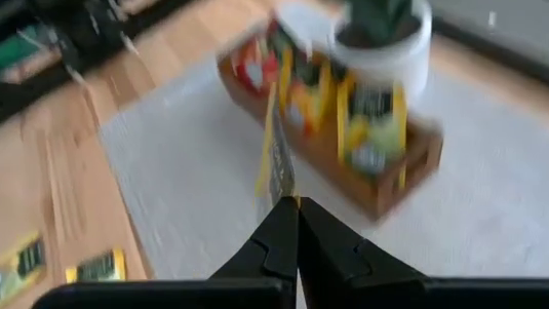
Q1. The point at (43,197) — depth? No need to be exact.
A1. 0.42 m.

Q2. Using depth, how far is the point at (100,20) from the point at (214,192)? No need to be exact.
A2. 0.43 m.

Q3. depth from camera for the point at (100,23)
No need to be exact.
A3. 0.57 m.

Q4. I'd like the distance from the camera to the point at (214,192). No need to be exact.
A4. 0.35 m.

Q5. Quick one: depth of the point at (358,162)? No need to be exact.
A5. 0.26 m.

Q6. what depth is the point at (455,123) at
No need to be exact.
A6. 0.31 m.

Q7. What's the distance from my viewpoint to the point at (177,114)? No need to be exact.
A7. 0.44 m.

